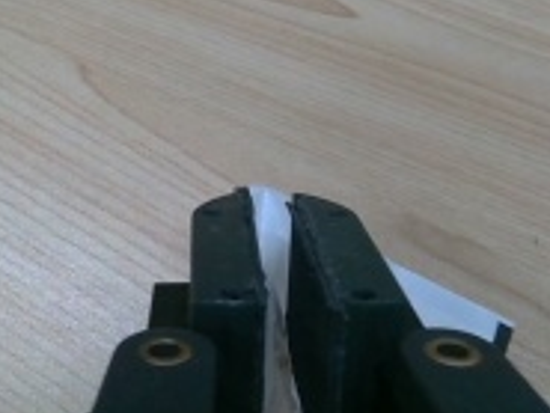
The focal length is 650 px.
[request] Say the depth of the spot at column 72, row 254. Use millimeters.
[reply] approximately 142 millimeters
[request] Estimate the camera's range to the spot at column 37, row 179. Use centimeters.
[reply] approximately 15.0 centimeters
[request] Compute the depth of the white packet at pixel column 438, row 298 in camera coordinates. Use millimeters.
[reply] approximately 126 millimeters
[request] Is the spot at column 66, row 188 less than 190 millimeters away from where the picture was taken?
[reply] yes
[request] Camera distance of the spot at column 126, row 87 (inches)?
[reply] approximately 6.4 inches
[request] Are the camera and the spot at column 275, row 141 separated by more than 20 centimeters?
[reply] no
